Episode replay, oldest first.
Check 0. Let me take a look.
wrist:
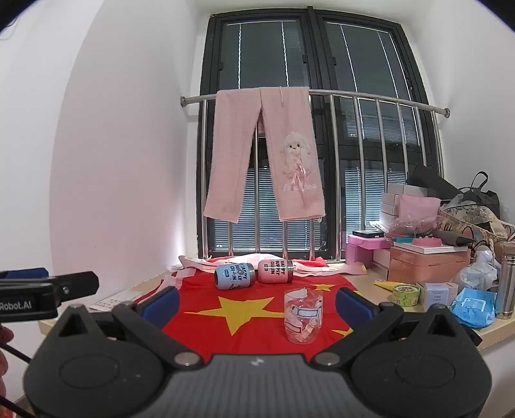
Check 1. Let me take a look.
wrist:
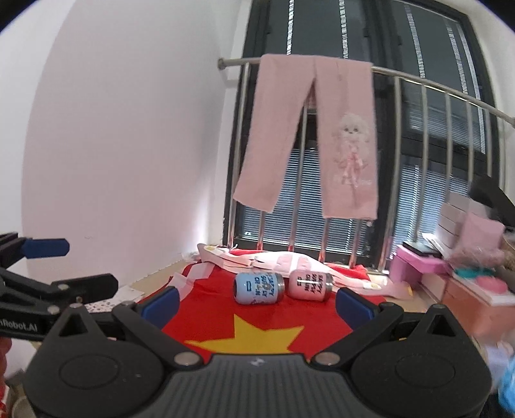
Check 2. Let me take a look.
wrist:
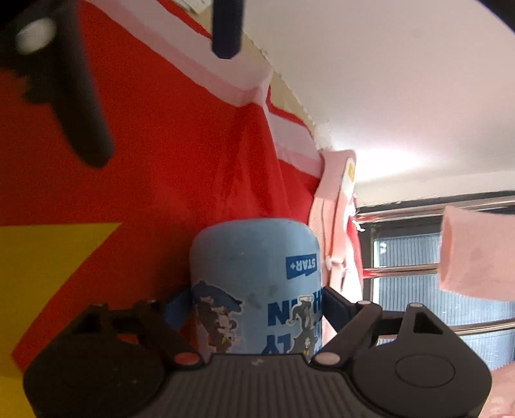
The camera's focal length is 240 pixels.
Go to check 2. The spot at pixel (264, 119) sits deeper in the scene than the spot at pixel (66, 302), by 4.6 inches.
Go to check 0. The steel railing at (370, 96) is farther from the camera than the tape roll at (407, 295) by 21.2 inches.
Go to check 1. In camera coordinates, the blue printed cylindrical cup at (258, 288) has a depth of 22.3 inches.
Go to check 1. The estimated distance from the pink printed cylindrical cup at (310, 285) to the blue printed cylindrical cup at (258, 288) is 5.6 inches.
